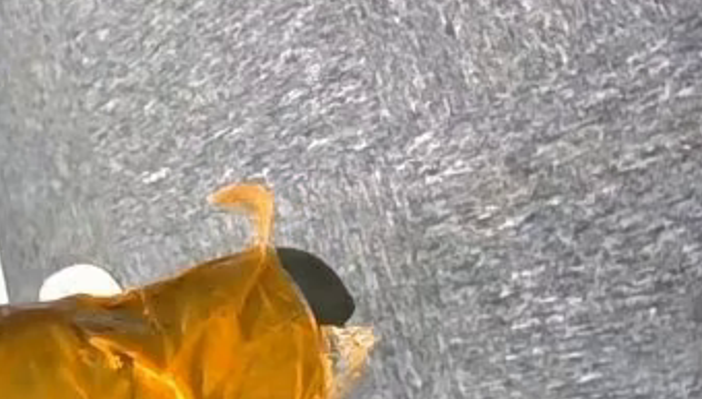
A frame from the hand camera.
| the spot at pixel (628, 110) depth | 66.8 cm |
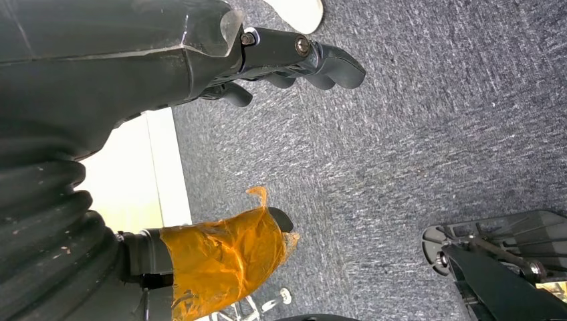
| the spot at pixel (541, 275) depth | 29.3 cm |
